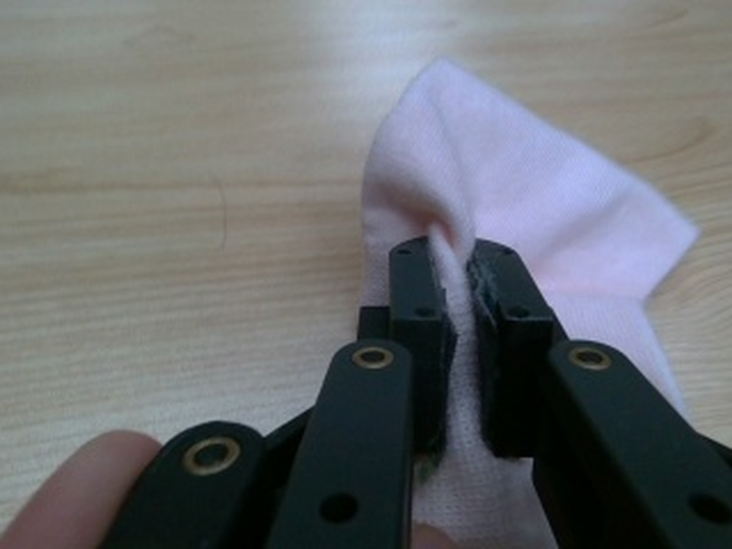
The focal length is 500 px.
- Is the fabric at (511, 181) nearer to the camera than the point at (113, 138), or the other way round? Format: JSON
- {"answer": "fabric at (511, 181)"}
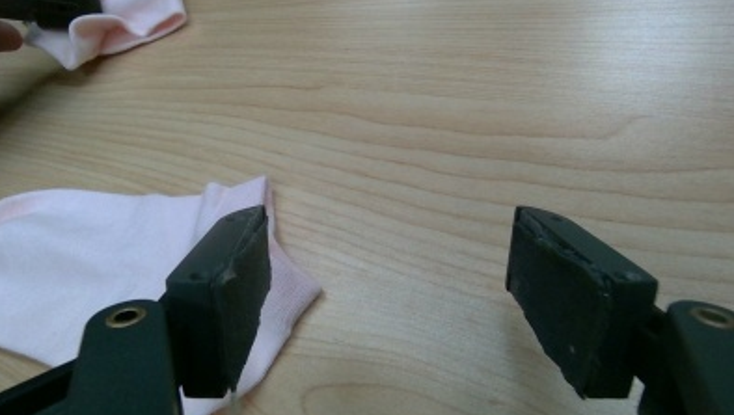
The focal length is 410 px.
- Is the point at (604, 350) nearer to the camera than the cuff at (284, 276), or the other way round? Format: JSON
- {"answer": "point at (604, 350)"}
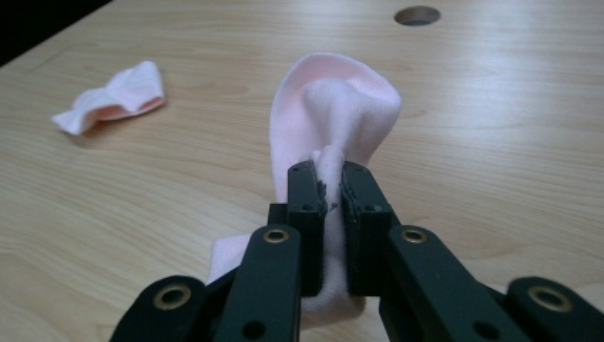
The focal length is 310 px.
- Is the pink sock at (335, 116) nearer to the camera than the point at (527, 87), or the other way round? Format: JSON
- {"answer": "pink sock at (335, 116)"}
